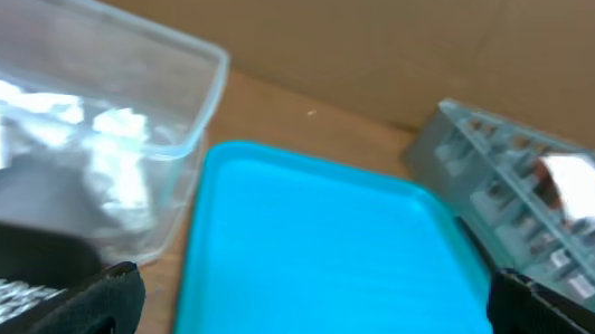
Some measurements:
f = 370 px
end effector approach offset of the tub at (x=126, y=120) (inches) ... 6.9
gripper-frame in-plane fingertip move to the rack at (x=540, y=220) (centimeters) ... 21.9 to the right, 14.3 down
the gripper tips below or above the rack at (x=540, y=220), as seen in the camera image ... below
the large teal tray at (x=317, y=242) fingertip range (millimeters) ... 253
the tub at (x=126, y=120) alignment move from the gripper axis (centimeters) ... 13.8 to the left, 2.1 down
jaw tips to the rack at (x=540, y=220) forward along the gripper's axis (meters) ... 0.219
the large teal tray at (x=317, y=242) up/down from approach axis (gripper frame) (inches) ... 6.1 down
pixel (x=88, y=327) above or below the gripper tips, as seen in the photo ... below
